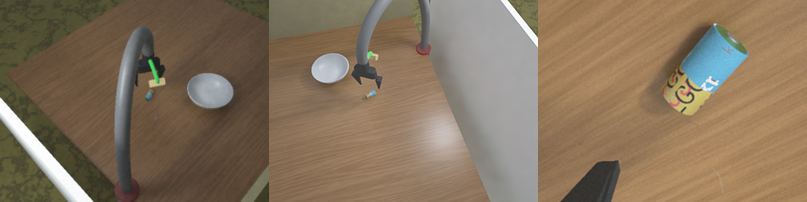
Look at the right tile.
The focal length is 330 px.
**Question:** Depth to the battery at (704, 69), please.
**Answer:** 180 mm.

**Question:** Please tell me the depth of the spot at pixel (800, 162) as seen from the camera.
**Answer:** 244 mm.

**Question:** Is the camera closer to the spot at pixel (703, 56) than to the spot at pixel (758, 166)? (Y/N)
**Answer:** Y.

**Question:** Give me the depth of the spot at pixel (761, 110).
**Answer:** 221 mm.

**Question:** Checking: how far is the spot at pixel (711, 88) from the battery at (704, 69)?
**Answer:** 13 mm.

